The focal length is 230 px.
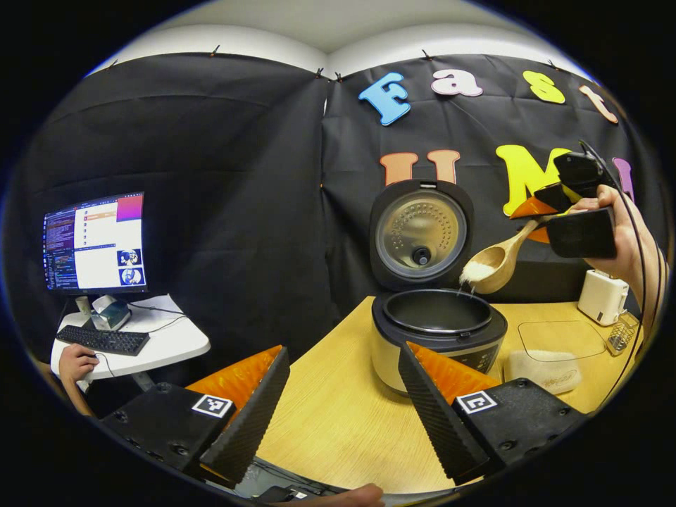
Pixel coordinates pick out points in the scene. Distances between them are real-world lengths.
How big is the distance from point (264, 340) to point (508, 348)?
0.895 meters

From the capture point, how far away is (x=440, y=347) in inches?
8.98

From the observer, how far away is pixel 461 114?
0.589m

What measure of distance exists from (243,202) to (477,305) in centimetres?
82.7

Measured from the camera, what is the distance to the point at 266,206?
83.2cm

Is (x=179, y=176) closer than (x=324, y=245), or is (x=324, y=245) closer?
(x=179, y=176)

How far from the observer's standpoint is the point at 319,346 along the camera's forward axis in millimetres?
470

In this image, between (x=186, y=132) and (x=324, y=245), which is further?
(x=324, y=245)

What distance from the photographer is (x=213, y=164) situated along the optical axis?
0.671m

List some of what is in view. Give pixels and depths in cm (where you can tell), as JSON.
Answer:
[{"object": "upright lid", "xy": [422, 234], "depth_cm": 42.0}, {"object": "wooden spoon", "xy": [495, 261]}, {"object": "rice cooker", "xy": [437, 331], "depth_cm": 25.8}]

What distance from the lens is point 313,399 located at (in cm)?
29.1

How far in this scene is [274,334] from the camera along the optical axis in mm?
892

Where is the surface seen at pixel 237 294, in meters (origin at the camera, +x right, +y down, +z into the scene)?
(-0.396, 0.183, 0.804)

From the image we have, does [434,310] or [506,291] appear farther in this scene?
[506,291]

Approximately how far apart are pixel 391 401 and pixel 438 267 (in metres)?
0.308

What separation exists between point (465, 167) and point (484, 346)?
68.0cm

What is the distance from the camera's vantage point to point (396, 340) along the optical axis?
0.270 metres

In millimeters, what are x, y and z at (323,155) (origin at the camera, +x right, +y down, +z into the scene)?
(-69, -507, 926)
